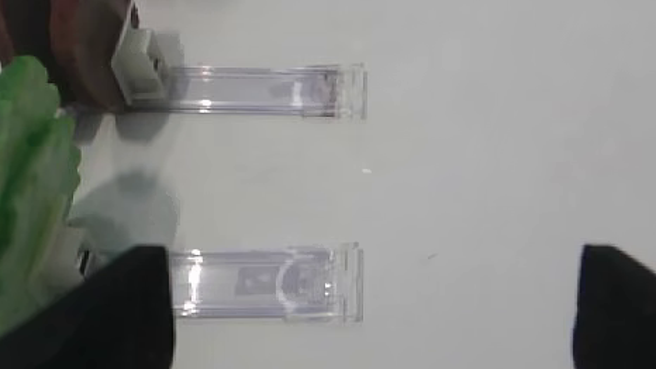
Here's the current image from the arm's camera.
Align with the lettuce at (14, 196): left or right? left
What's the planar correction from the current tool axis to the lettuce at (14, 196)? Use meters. left by 0.132 m and down by 0.043 m
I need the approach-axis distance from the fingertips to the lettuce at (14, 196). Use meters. approx. 0.128 m
